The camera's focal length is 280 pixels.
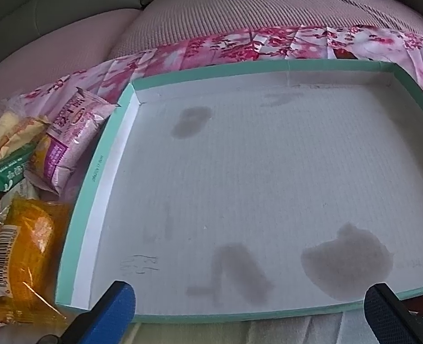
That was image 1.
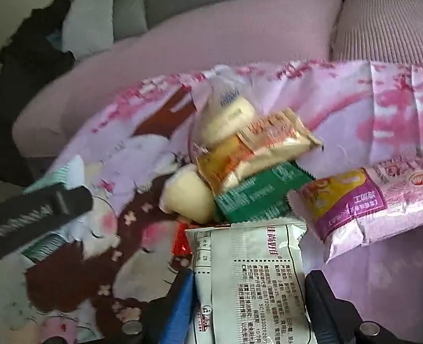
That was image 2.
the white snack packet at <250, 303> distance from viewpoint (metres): 0.103
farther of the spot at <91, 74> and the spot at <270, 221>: spot at <91, 74>
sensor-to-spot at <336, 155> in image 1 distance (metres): 0.199
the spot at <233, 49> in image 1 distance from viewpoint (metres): 0.348
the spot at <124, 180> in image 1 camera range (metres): 0.223
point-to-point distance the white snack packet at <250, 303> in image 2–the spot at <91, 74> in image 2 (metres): 0.918
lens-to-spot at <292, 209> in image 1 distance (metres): 0.176
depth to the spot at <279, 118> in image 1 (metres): 0.238
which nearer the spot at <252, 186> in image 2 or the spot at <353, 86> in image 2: spot at <252, 186> in image 2
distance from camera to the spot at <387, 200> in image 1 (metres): 0.164
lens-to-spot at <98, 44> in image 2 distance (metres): 1.061
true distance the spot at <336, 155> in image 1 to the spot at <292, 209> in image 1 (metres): 0.062
